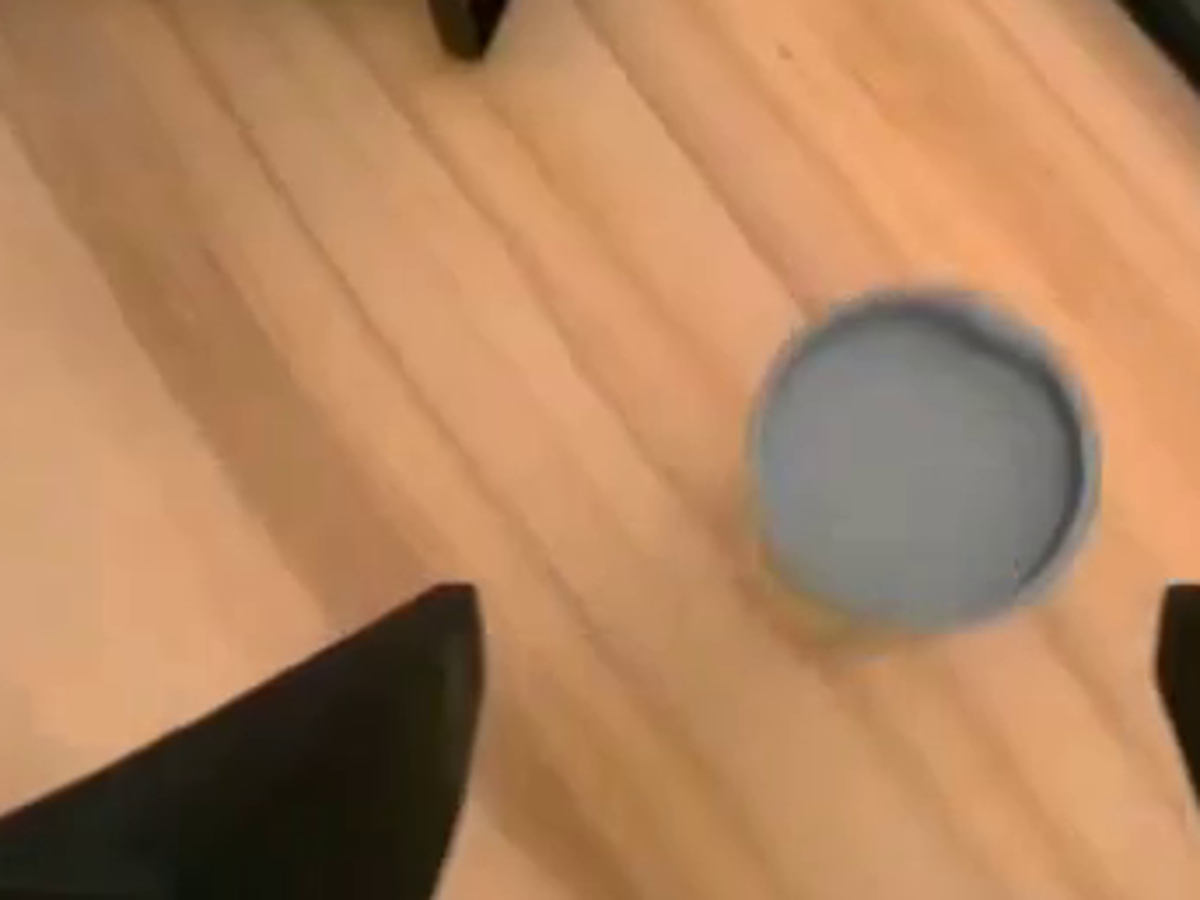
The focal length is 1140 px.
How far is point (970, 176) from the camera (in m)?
0.32
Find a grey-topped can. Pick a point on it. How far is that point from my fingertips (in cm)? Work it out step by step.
Where the fingertips would meet: at (839, 626), depth ~ 10.9 cm
Grey-topped can: at (921, 460), depth ~ 21.1 cm
Forward = object depth - fingertip depth = 21.1 - 10.9 = 10.2 cm
Right of the fingertips ~ 2.5 cm
Down from the fingertips ~ -1.3 cm
Straight-line distance = sqrt(forward**2 + right**2 + down**2) = sqrt(10.2**2 + 2.5**2 + (-1.3)**2) = 10.6 cm
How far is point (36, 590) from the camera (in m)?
0.27
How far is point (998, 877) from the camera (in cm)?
27.2
